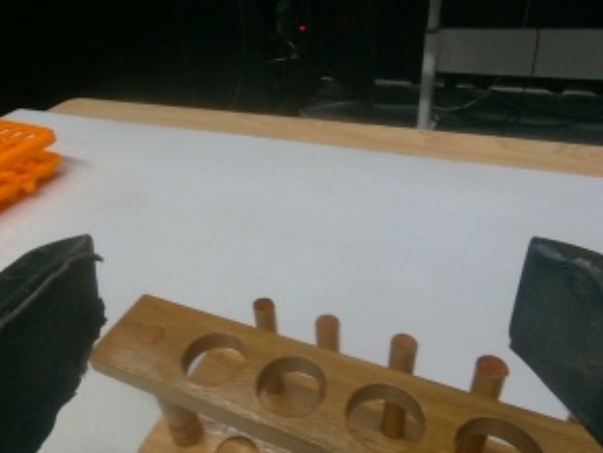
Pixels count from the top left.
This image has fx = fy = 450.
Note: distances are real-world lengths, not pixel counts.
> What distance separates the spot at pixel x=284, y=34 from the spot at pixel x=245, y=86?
Just about 500 mm.
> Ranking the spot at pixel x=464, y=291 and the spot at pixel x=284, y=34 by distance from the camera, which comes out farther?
The more distant is the spot at pixel x=284, y=34.
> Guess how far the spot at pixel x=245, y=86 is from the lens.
I'd estimate 1636 mm.
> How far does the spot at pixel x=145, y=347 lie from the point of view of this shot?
159 mm or so.
